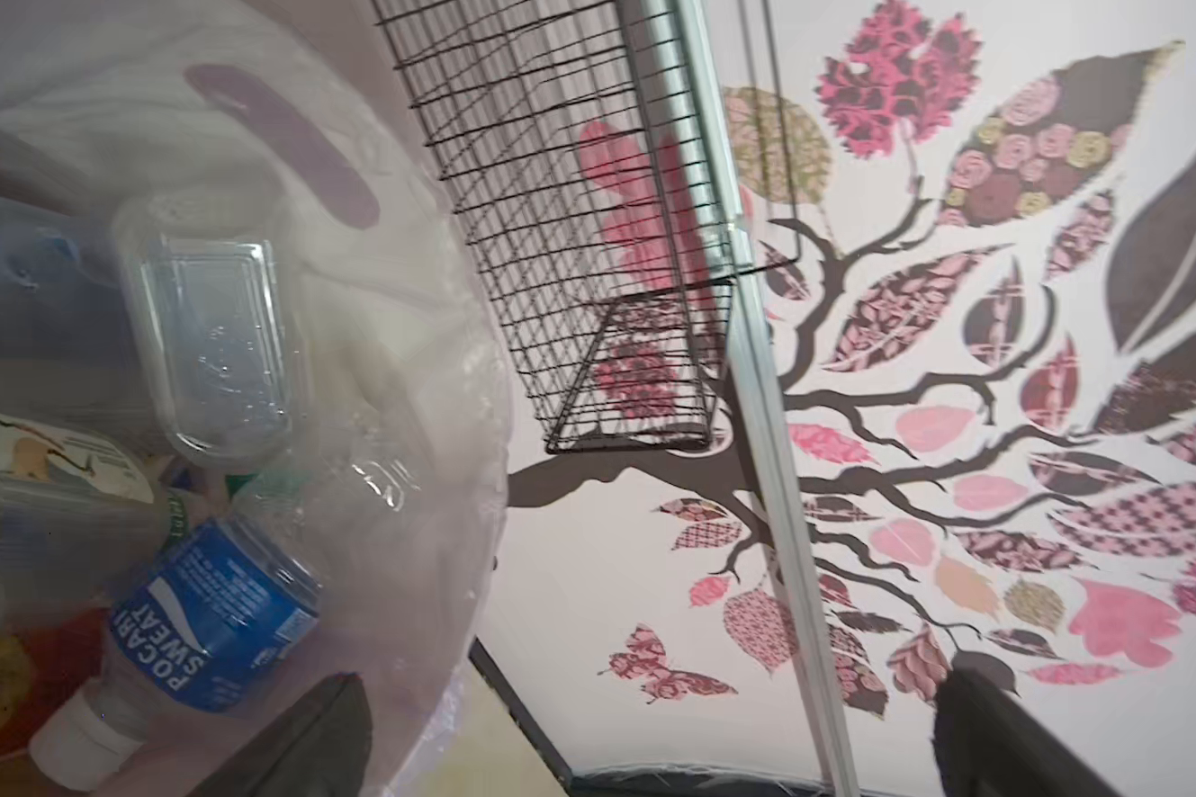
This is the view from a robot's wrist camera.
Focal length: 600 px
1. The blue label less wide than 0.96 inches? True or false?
False.
